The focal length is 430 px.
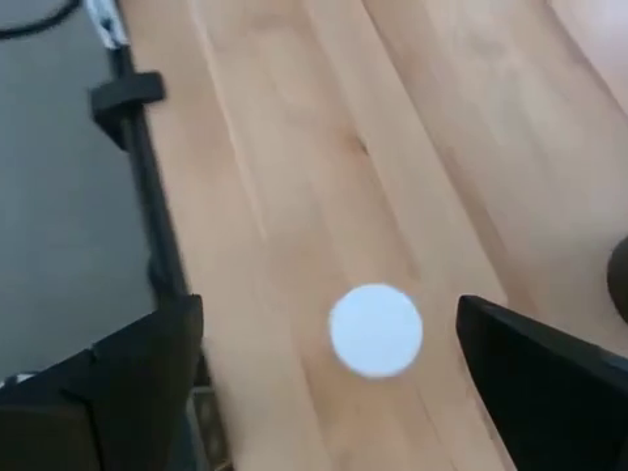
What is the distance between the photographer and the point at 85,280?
45.04 inches

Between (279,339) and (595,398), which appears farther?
(279,339)

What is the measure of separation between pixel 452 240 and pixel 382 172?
2.68 inches

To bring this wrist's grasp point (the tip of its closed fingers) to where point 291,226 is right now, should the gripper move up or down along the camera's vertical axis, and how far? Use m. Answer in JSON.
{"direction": "up", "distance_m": 0.025}

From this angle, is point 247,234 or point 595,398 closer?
point 595,398

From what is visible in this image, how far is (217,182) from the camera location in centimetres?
31.4

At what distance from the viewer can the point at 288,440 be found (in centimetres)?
25.6

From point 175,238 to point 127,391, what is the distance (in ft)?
0.803

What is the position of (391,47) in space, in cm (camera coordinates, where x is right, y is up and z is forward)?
(6.2, 15.1, 34.4)

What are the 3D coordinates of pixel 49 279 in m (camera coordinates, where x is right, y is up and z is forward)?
(-0.740, -0.122, 1.149)

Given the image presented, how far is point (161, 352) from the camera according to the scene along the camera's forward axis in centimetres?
7.9

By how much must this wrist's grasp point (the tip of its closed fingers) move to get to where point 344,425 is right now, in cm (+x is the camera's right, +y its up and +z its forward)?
(1.3, -9.6, 14.8)

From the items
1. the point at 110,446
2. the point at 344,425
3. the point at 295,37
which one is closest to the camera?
the point at 110,446

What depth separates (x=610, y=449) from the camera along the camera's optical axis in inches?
2.54

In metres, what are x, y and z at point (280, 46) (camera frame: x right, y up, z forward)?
(-0.028, 0.156, 0.351)

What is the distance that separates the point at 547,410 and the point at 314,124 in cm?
27.6

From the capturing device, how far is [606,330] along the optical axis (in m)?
0.268

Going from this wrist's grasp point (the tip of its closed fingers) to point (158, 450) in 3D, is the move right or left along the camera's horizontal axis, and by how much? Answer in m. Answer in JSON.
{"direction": "left", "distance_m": 0.036}

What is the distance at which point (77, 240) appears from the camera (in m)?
1.187

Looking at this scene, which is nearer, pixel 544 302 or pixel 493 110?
pixel 544 302

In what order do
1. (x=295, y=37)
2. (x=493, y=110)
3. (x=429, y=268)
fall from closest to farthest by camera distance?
(x=429, y=268)
(x=493, y=110)
(x=295, y=37)

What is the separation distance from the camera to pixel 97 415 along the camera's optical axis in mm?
59

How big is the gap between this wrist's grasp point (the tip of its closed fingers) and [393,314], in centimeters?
11.0

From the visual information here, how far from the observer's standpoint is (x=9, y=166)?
4.192 feet

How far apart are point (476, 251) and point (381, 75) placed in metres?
0.155

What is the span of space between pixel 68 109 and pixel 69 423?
5.130 ft

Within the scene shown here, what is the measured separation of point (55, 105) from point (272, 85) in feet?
4.360
